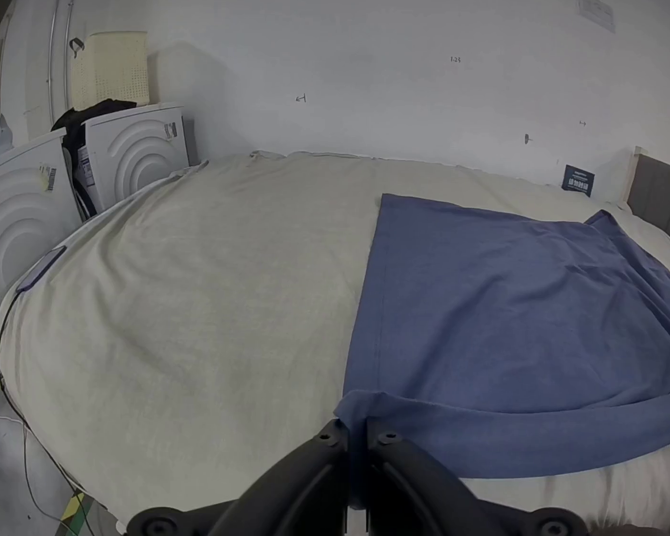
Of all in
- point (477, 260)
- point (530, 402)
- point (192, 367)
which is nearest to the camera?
point (530, 402)

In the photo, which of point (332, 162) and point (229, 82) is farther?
point (229, 82)

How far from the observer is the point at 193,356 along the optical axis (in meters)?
0.20

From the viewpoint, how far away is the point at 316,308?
0.24 m

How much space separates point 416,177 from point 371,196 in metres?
0.25

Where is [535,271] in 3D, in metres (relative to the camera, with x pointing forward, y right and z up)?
(0.282, 0.251, 0.003)

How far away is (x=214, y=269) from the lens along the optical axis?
12.08 inches

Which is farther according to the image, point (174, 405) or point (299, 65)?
point (299, 65)

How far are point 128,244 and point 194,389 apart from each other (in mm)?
365

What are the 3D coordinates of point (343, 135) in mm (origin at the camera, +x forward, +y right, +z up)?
(1115, 29, 584)

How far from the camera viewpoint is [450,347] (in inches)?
7.86

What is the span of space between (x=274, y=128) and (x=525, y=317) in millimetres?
1274

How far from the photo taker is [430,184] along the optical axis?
63.0 centimetres

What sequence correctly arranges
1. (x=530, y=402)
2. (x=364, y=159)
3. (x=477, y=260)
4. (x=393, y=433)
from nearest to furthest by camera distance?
1. (x=393, y=433)
2. (x=530, y=402)
3. (x=477, y=260)
4. (x=364, y=159)

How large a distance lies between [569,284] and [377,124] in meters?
1.02

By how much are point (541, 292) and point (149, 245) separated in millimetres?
554

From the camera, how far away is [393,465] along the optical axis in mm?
66

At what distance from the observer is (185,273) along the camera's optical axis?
30.4cm

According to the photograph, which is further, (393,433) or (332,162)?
(332,162)

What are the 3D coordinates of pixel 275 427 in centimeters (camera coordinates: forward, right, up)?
(15.2, -4.0, -10.1)

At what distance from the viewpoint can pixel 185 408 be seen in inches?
6.29

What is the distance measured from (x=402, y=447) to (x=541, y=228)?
19.10 inches

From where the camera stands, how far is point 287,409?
163 mm
